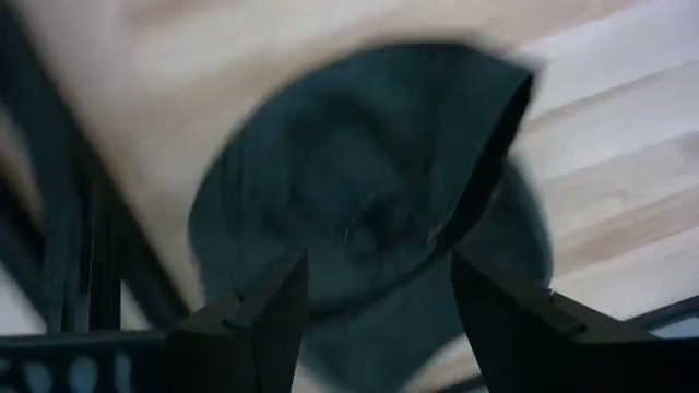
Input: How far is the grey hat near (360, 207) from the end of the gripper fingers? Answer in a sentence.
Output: The gap between the jaw tips and the grey hat near (360, 207) is about 11.4 cm.
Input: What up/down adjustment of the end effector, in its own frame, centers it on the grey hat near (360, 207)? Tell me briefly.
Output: Move 2.5 cm down.
